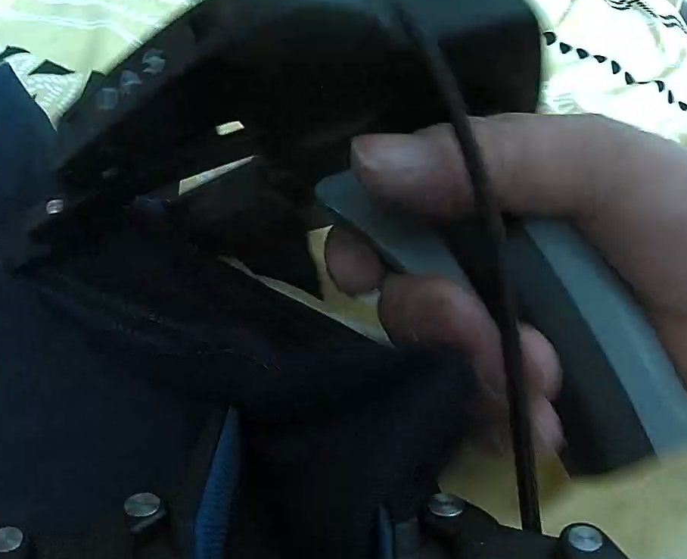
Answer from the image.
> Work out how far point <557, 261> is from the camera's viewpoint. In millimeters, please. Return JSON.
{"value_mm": 103}
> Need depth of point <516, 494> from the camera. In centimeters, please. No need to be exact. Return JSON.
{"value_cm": 14}
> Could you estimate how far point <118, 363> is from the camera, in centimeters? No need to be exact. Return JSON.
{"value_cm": 14}
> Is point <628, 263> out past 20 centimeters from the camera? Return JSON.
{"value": false}
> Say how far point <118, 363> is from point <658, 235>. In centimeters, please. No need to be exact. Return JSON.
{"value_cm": 16}
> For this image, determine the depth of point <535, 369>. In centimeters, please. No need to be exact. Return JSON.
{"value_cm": 10}
